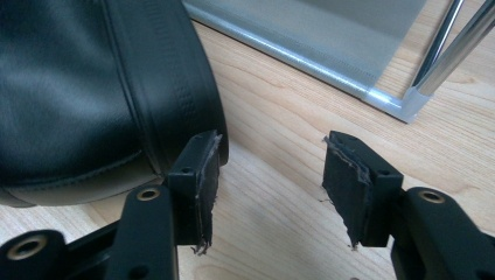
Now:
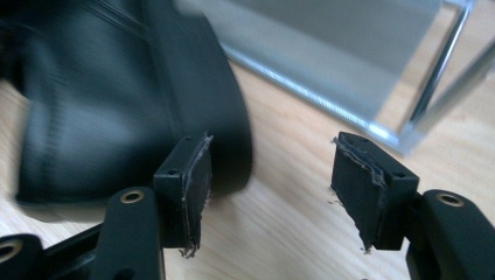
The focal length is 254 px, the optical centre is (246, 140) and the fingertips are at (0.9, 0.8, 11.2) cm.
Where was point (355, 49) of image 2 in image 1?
[353, 15]
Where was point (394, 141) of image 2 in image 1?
[396, 106]
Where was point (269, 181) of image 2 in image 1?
[258, 151]
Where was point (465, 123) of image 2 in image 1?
[474, 86]
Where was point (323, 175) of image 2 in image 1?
[320, 145]
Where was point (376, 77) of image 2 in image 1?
[376, 43]
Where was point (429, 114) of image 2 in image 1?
[431, 79]
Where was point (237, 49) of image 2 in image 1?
[220, 16]
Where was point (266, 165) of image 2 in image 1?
[256, 135]
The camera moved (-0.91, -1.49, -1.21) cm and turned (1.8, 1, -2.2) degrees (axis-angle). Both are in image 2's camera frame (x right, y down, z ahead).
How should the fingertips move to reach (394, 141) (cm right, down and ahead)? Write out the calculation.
Same point in image 1: (396, 106)
Lens distortion: small
Corrected for the turn = (396, 106) rotated by (-1.8, -1, 2.2) degrees = (391, 120)
Parallax in y = 120 - 141 = -21 px
Pixels from centre = 120 - 140 = -20 px
Depth = (focal length * move down - pixels from centre * move ahead) / parallax = (254 * (-1.49) - (-20) * (-1.21)) / (-21) = (-378.46 - 24.2) / (-21) = -402.66 / (-21) = 19.2 cm
Right of the camera = (x - centre x) * depth / focal length = (394 - 246) * 19.2 / 254 = 11.2 cm
Down from the camera = (y - centre y) * depth / focal length = (141 - 140) * 19.2 / 254 = 0.1 cm
From the fingertips = (right, down, depth) - fingertips = (11.2, 0.1, 19.2) - (0.9, 0.8, 11.2) = (10.3, -0.7, 8.0) cm
Between the fingers? no
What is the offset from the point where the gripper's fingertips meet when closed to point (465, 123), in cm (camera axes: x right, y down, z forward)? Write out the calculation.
Same point in image 1: (474, 86)
Lens distortion: small
Corrected for the turn = (474, 86) rotated by (-1.8, -1, 2.2) degrees = (467, 104)
Parallax in y = 104 - 123 = -19 px
Pixels from centre = 104 - 140 = -36 px
Depth = (focal length * move down - pixels from centre * move ahead) / parallax = (254 * (-1.49) - (-36) * (-1.21)) / (-19) = (-378.46 - 43.56) / (-19) = -422.02 / (-19) = 22.2 cm
Right of the camera ~ 19.3 cm
Down from the camera ~ -1.6 cm
From the fingertips = (right, down, depth) - fingertips = (19.3, -1.6, 22.2) - (0.9, 0.8, 11.2) = (18.4, -2.4, 11.0) cm
Between the fingers? no
